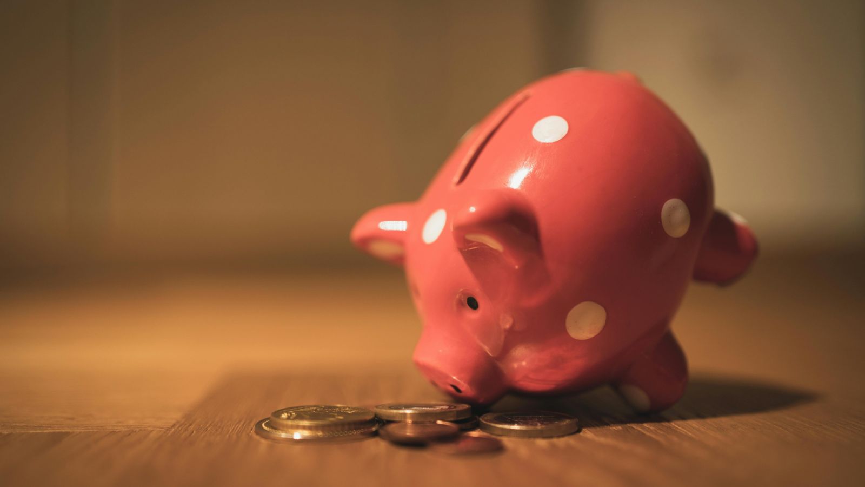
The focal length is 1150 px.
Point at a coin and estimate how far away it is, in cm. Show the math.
Position in the image: (313, 434)
Edges: (255, 432), (374, 433)
Apparent span = √((374 - 255)² + (433 - 432)²) = 119 px
Physical span ≈ 2.7 cm
Depth = focal length × physical span / apparent span = 1150 × 2.7 / 119 = 26.1 cm
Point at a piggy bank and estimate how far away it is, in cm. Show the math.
Position in the image: (562, 243)
Edges: (413, 354), (700, 150)
Apparent span = √((700 - 413)² + (354 - 150)²) = 352 px
Physical span ≈ 8.4 cm
Depth = focal length × physical span / apparent span = 1150 × 8.4 / 352 = 27.4 cm
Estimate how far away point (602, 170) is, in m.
0.270
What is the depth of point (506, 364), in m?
0.280
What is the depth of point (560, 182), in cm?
26.9
